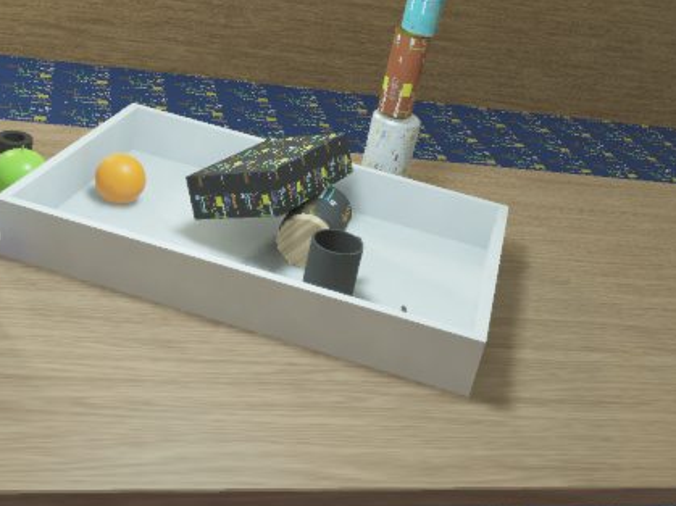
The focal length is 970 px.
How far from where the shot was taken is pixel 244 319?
114.5cm

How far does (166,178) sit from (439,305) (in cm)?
46.6

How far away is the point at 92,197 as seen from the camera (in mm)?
1357

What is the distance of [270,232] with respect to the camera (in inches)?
53.90

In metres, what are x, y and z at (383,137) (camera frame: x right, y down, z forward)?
(0.069, -0.175, 1.464)

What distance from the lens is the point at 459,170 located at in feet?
5.684

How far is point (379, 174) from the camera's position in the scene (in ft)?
4.749

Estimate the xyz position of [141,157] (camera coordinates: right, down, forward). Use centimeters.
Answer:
(-30.7, -15.0, 150.6)

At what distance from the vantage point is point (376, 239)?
1.418 meters

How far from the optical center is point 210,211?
4.132 feet

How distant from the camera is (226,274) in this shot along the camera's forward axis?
44.25 inches

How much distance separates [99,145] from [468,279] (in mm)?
560

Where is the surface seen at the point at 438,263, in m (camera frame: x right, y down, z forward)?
(0.143, 0.014, 1.389)

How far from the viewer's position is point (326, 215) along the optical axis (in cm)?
127.8
